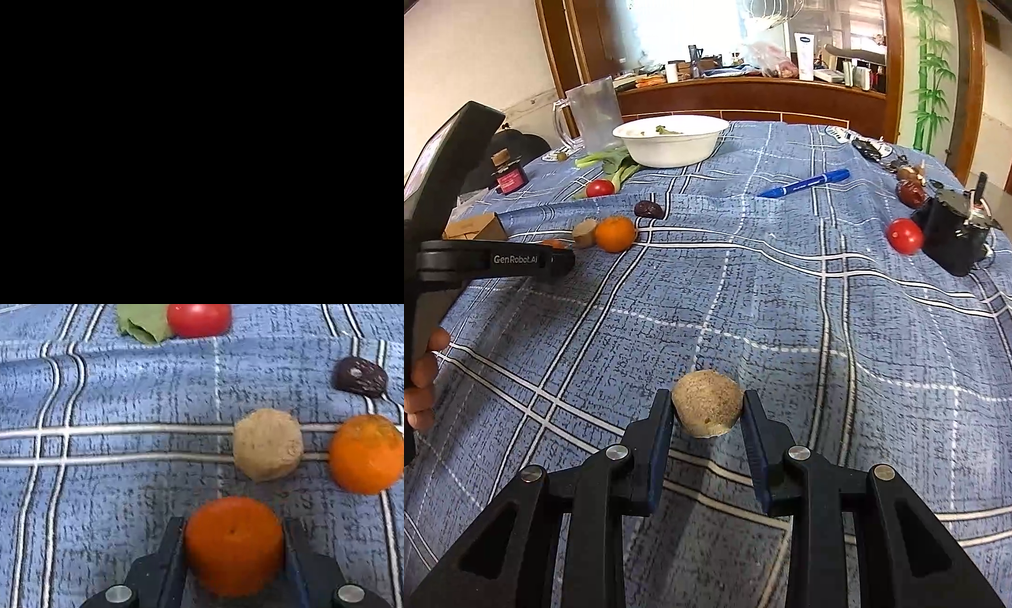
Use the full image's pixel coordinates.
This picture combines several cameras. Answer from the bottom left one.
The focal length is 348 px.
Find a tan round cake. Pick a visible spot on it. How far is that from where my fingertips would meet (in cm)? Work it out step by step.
Where the fingertips would meet: at (234, 526), depth ~ 13.1 cm
Tan round cake: at (268, 444), depth ~ 13.2 cm
Ahead = object depth - fingertip depth = 13.2 - 13.1 = 0.1 cm
Right of the fingertips ~ 1.3 cm
Down from the fingertips ~ -3.1 cm
Distance = sqrt(ahead**2 + right**2 + down**2) = sqrt(0.1**2 + 1.3**2 + (-3.1)**2) = 3.4 cm
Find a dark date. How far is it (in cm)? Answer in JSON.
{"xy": [361, 378], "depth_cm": 15.4}
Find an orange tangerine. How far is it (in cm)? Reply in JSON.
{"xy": [234, 545], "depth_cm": 10.1}
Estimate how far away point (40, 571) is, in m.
0.117
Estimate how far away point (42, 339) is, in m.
0.169
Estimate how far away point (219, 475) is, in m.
0.139
